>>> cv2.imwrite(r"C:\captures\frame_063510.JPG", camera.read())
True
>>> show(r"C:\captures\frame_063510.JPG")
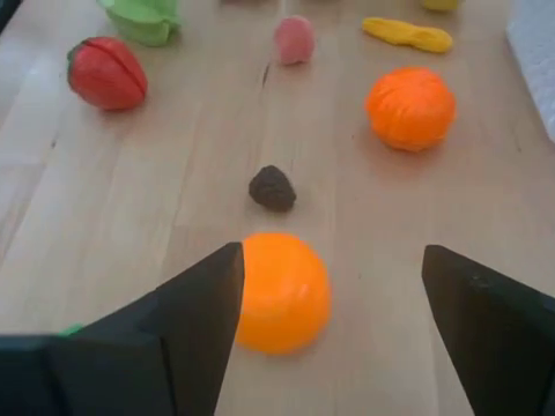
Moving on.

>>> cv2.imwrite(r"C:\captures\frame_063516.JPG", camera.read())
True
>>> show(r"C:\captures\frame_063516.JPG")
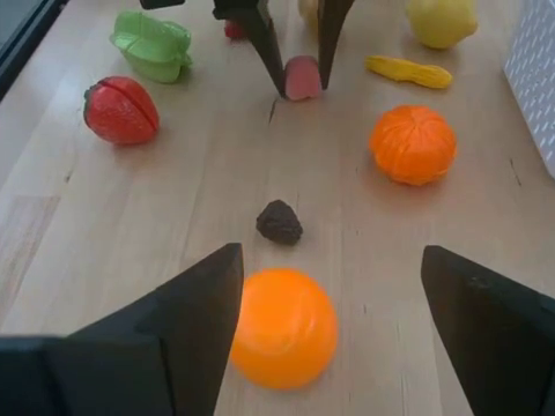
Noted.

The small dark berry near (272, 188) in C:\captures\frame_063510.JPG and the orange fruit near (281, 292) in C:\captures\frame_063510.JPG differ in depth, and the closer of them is the orange fruit.
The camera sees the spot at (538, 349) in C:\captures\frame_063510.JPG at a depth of 0.06 m.
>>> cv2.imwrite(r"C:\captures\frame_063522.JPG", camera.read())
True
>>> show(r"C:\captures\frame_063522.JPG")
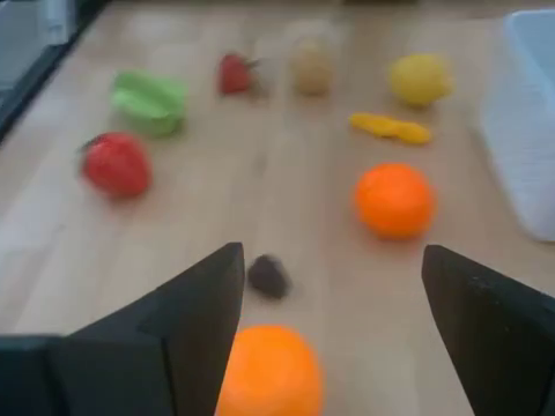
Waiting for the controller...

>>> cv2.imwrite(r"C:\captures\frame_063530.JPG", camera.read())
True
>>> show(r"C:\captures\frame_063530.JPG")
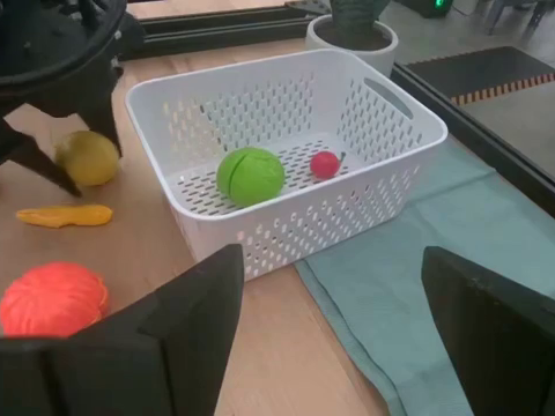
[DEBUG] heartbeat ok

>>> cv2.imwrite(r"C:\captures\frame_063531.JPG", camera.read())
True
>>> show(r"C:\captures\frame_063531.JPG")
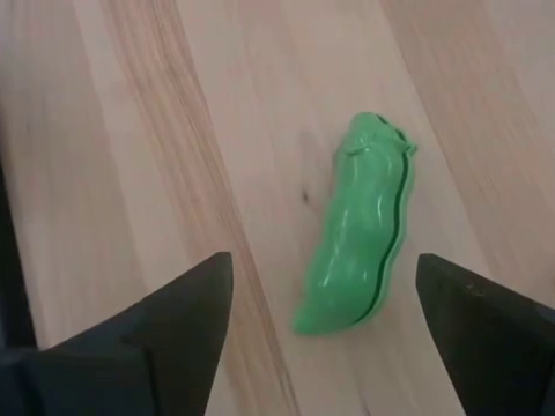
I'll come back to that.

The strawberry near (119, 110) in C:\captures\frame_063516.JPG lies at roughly 0.25 m from the camera.
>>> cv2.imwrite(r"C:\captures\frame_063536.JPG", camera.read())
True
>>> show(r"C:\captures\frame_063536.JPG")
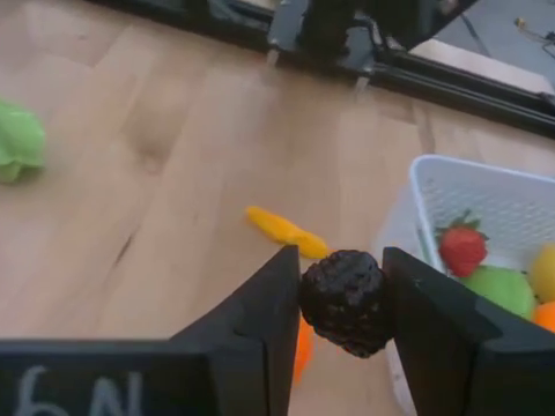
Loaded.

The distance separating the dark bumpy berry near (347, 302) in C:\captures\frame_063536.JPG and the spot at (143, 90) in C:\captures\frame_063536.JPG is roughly 0.32 m.
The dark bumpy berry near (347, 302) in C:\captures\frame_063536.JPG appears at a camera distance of 0.09 m.
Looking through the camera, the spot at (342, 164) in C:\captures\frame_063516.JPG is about 0.25 m away.
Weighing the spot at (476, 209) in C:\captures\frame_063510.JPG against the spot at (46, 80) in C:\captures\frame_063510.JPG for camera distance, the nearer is the spot at (476, 209) in C:\captures\frame_063510.JPG.
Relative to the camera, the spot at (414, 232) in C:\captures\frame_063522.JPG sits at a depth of 0.24 m.
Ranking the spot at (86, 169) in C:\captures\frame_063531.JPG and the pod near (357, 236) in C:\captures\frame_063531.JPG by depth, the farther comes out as the spot at (86, 169) in C:\captures\frame_063531.JPG.
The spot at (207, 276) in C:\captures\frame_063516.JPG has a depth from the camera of 0.08 m.
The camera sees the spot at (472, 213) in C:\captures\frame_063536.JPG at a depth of 0.28 m.
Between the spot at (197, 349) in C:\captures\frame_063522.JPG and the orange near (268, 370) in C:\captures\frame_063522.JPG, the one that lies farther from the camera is the orange near (268, 370) in C:\captures\frame_063522.JPG.
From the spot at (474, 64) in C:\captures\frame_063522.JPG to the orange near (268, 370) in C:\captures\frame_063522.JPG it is 0.35 m.
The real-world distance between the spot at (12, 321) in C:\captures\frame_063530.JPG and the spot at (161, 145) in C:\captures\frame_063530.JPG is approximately 0.16 m.
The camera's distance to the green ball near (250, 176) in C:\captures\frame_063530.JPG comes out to 0.29 m.
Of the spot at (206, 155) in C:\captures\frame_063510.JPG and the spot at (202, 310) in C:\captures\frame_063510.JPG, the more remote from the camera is the spot at (206, 155) in C:\captures\frame_063510.JPG.
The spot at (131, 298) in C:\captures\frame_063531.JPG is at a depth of 0.16 m.
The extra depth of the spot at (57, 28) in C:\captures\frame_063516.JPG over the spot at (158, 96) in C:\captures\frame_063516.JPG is 0.07 m.
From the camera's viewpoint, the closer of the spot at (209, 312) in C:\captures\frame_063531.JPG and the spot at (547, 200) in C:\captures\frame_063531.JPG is the spot at (209, 312) in C:\captures\frame_063531.JPG.
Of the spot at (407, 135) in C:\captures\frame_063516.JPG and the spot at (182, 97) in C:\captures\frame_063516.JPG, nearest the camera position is the spot at (407, 135) in C:\captures\frame_063516.JPG.
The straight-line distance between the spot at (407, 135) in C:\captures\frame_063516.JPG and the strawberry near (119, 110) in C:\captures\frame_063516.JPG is 0.19 m.
